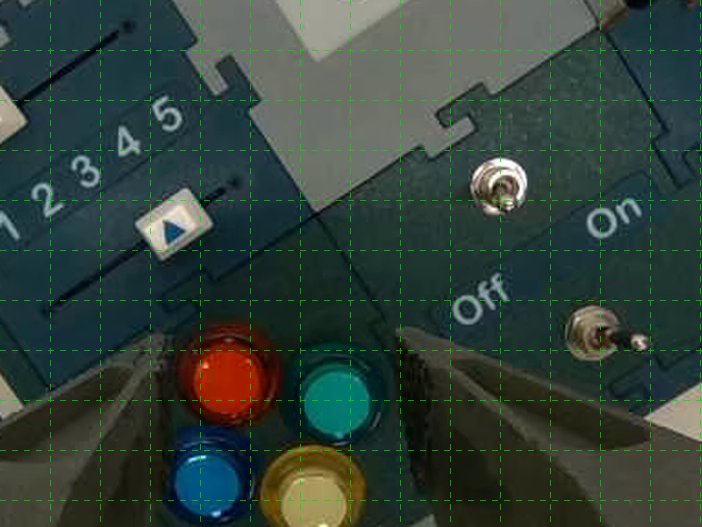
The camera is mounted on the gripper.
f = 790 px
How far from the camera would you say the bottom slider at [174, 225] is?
0.218 m

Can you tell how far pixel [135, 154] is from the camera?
0.228 m

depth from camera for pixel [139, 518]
0.115 m

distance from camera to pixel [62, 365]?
0.236 m

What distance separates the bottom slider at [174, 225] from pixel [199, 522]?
0.095 m

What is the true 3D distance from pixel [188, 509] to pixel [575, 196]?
0.150 m

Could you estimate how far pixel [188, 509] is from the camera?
0.242 m

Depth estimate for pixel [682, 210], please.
0.249 m

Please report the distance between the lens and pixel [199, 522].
0.244 m

